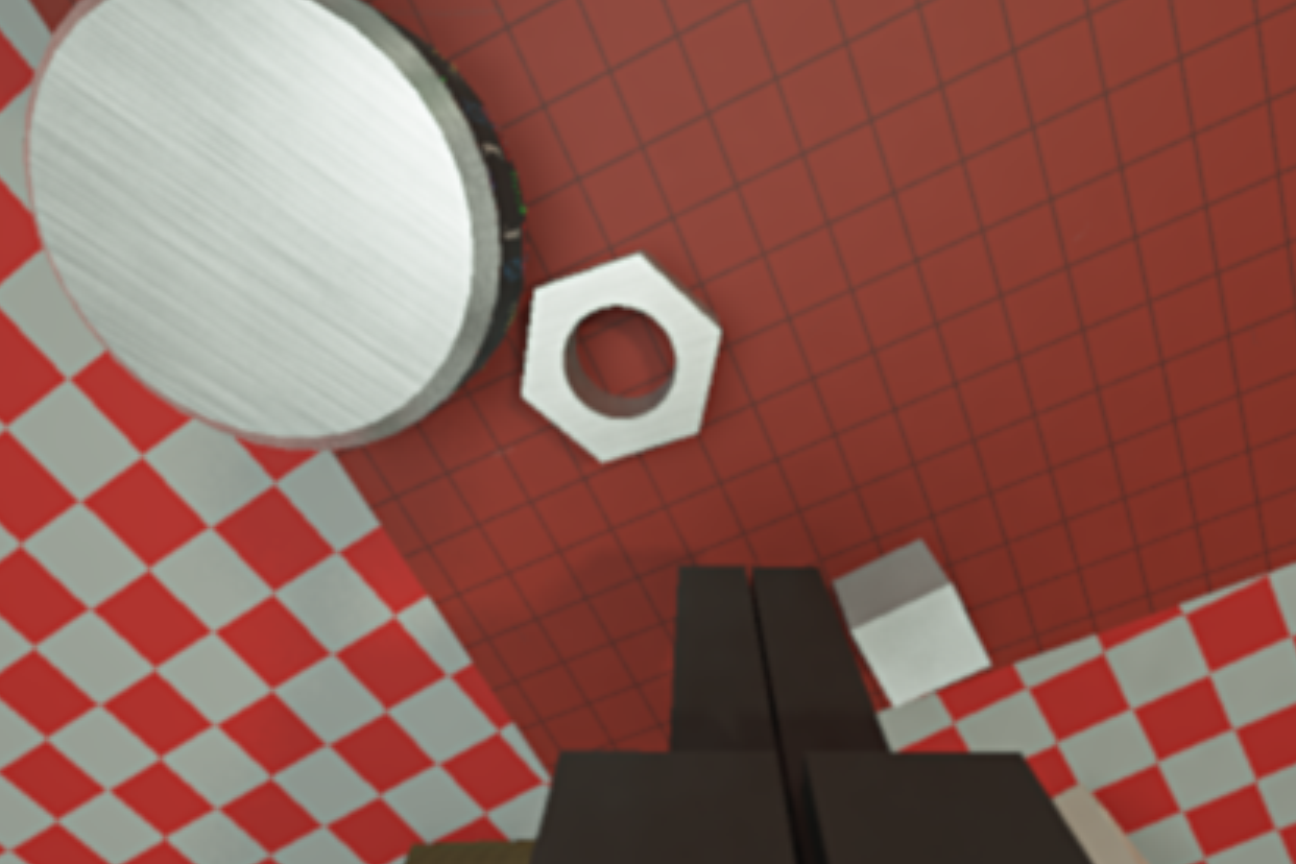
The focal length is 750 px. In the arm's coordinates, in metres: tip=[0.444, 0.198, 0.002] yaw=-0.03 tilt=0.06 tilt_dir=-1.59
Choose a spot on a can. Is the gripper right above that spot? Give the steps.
Can: at (273, 201)
Going straight down, the gripper lands at: (732, 509)
Gap right in the image ≈ -0.085 m
Gap up in the image ≈ 0.072 m
Image right, in the arm's axes = (cos(yaw), sin(yaw)) = (cos(-0.03), sin(-0.03)) = (1.000, -0.030)
Image up, in the arm's axes = (-sin(yaw), cos(yaw)) = (0.030, 1.000)
Move = gap right × image right + gap up × image up = -0.085 × (1.000, -0.030) + 0.072 × (0.030, 1.000) = (-0.083, 0.075) m
Target = tip + move = (0.444, 0.198) + (-0.083, 0.075) = (0.361, 0.273) m
Length of the move = √((-0.083)² + 0.075²) = 0.112 m
Lined up (within 0.02 m)? 0.112 ≥ 0.02, so no
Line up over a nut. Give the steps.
Nut: at (593, 405)
Going straight down, the gripper lands at: (732, 509)
Gap right in the image ≈ -0.033 m
Gap up in the image ≈ 0.031 m
Image right, in the arm's axes = (cos(yaw), sin(yaw)) = (cos(-0.03), sin(-0.03)) = (1.000, -0.030)
Image up, in the arm's axes = (-sin(yaw), cos(yaw)) = (0.030, 1.000)
Move = gap right × image right + gap up × image up = -0.033 × (1.000, -0.030) + 0.031 × (0.030, 1.000) = (-0.032, 0.032) m
Target = tip + move = (0.444, 0.198) + (-0.032, 0.032) = (0.412, 0.230) m
Length of the move = √((-0.032)² + 0.032²) = 0.045 m
Lined up before moving (within 0.02 m)? 0.045 ≥ 0.02, so no
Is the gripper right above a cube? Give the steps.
Cube: at (909, 624)
Going straight down, the gripper lands at: (732, 509)
Gap right in the image ≈ 0.041 m
Gap up in the image ≈ -0.019 m
Image right, in the arm's axes = (cos(yaw), sin(yaw)) = (cos(-0.03), sin(-0.03)) = (1.000, -0.030)
Image up, in the arm's axes = (-sin(yaw), cos(yaw)) = (0.030, 1.000)
Move = gap right × image right + gap up × image up = 0.041 × (1.000, -0.030) + (-0.019) × (0.030, 1.000) = (0.040, -0.020) m
Target = tip + move = (0.444, 0.198) + (0.040, -0.020) = (0.484, 0.178) m
Length of the move = √(0.040² + (-0.020)²) = 0.045 m
Lined up (within 0.02 m)? 0.045 ≥ 0.02, so no
